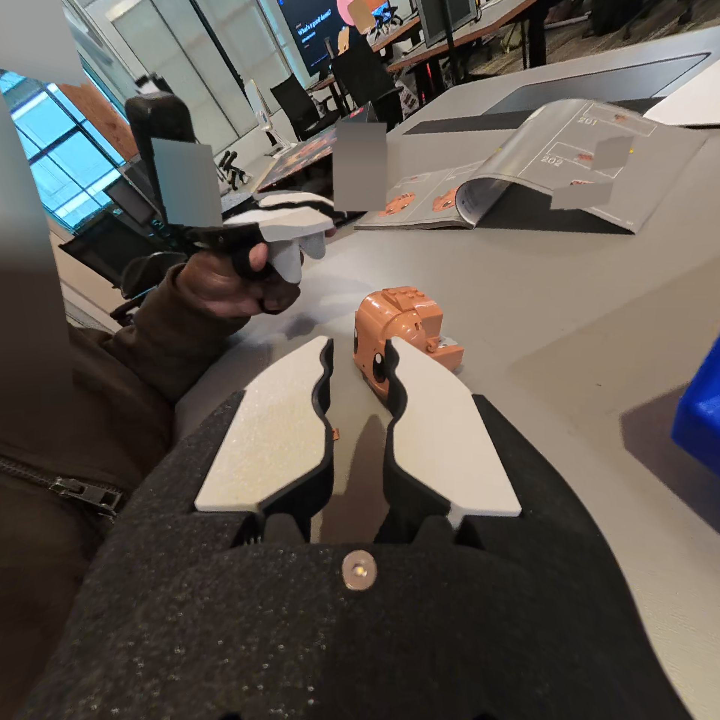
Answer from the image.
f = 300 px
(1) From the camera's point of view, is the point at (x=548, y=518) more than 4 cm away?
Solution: yep
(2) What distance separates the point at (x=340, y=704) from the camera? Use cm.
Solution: roughly 3.7 cm
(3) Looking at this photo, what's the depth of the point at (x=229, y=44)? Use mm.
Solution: roughly 4696 mm
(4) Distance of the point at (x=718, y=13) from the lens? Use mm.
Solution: roughly 2066 mm
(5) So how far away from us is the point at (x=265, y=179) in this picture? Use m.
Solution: roughly 0.590 m
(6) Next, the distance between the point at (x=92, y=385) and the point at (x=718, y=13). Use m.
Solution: roughly 4.025 m
